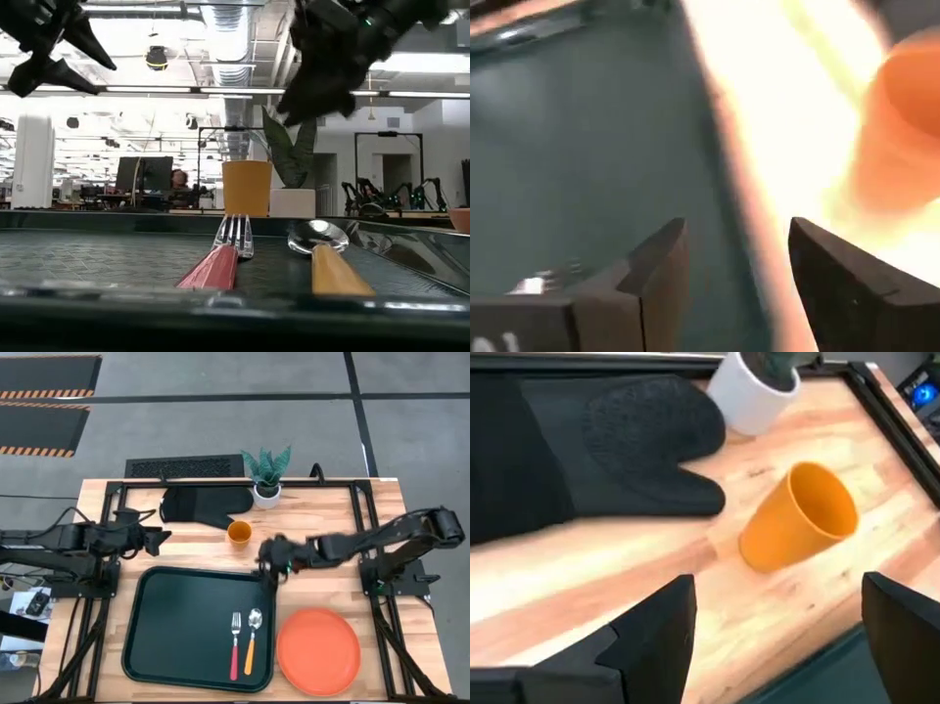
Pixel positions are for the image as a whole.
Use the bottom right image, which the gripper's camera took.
Prompt: How much more remote from the camera is point <837, 693> than the cup seen at <801, 519>?
Response: around 5.6 cm

Prompt: Based on this photo, what's the distance between point <672, 690> and the cup seen at <801, 519>?
Response: around 24.4 cm

Prompt: Say the depth of point <804, 615>.
Response: around 39.6 cm

Prompt: does the camera sit more than 500 cm from point <900, 390>
Write 1 for yes and 0 for no.
Response: 0

Prompt: Could you tell me how far apart point <556, 539> and point <900, 390> really are?
Response: around 280.1 cm

Prompt: Point <729, 566> is it farther from camera than point <672, 690>? Write 1 for yes and 0 for no.
Response: 1

Prompt: Which is nearest the camera out of point <556, 539> and point <723, 582>?
Response: point <556, 539>

Prompt: Please estimate how far point <837, 693> lies from point <723, 582>.
Response: around 15.3 cm

